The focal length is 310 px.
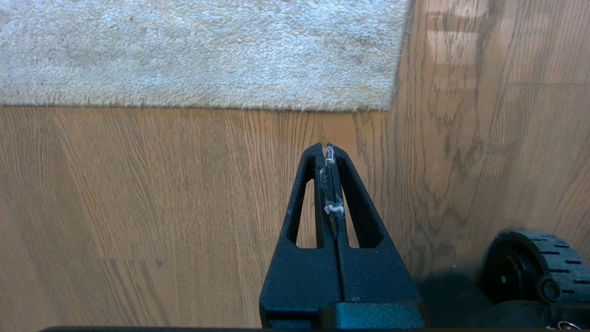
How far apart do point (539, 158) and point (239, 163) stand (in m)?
0.447

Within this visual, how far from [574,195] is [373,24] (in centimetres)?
41.2

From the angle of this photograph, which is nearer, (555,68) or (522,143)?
(555,68)

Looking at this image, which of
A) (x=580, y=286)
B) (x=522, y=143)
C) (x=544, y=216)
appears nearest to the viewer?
(x=580, y=286)

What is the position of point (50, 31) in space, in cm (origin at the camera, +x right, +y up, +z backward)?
(-31.8, 17.5, -39.7)

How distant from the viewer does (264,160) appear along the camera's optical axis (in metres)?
0.464

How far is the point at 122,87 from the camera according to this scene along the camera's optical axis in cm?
42.0

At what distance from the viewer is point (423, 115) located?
1.399ft

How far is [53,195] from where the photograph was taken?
520 mm

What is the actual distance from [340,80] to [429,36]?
4.96 inches

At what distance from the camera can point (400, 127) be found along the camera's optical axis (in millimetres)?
435

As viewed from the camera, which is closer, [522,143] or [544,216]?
[522,143]

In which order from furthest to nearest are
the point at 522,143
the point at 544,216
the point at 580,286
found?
the point at 544,216 > the point at 522,143 > the point at 580,286

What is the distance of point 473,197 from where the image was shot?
473 mm

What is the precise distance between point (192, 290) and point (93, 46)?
1.457ft

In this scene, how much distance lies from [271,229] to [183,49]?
0.994 feet

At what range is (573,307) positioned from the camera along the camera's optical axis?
32.5 centimetres

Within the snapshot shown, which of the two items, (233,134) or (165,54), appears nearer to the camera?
(165,54)

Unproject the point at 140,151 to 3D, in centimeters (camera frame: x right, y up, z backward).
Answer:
(-23.9, 2.1, -46.9)

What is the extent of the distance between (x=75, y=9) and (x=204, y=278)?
0.461m

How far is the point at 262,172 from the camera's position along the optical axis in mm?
472

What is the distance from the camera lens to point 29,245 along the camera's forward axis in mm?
574

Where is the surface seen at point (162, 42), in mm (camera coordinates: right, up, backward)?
(-172, 159, -394)
